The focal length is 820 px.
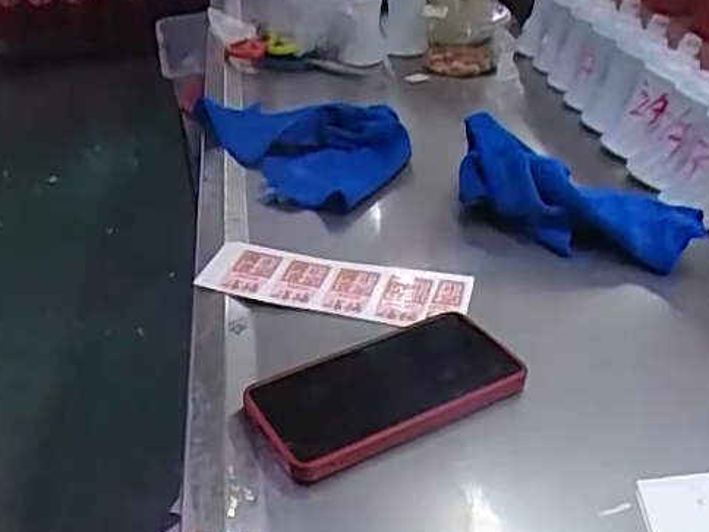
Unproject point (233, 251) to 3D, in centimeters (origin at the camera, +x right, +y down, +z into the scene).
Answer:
(-9.7, -1.2, 65.7)

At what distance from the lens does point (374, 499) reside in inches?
18.08

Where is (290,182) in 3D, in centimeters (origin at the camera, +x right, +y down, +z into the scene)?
(-6.2, -8.0, 78.9)

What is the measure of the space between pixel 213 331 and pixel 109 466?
120.3cm

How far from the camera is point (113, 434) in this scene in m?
1.68

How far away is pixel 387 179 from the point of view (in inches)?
32.20

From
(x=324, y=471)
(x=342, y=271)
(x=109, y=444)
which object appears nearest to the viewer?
(x=324, y=471)

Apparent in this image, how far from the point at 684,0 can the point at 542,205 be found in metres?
0.46

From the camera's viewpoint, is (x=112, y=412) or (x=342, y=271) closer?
(x=342, y=271)

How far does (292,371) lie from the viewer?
527 millimetres

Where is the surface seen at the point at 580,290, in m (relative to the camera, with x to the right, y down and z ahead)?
(0.185, 0.021, 0.685)

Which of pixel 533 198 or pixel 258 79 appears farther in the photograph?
pixel 258 79

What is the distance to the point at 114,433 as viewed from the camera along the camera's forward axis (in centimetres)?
168.6

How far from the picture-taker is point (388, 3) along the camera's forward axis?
1237mm

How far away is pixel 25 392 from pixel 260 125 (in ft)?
3.73

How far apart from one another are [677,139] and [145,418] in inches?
49.54

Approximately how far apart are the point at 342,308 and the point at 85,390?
4.182 ft

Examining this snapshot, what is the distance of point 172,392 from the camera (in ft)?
5.59

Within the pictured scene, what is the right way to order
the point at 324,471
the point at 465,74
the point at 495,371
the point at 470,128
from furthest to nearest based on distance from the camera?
the point at 465,74, the point at 470,128, the point at 495,371, the point at 324,471

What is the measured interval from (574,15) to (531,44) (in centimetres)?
10.6

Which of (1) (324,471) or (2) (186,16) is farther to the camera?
(2) (186,16)

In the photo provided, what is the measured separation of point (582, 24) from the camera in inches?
39.71

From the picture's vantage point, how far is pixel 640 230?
692 millimetres
